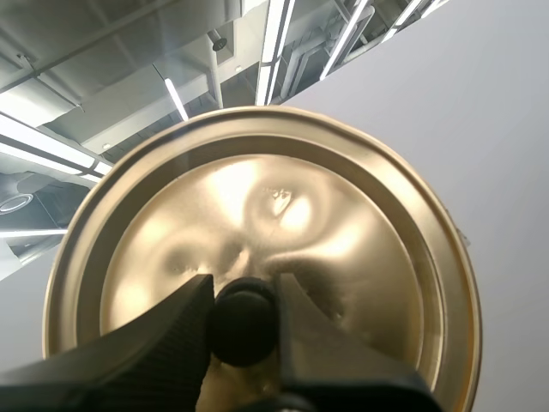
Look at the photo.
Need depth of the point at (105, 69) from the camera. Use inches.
86.6 inches, roughly.
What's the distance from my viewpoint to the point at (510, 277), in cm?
Depth: 40.5 centimeters.
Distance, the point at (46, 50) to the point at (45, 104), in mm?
Around 446 millimeters.
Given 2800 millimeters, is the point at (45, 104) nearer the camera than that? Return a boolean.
true
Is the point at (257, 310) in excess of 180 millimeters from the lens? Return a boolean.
false
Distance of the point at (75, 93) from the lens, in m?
It's roughly 2.260 meters from the lens.
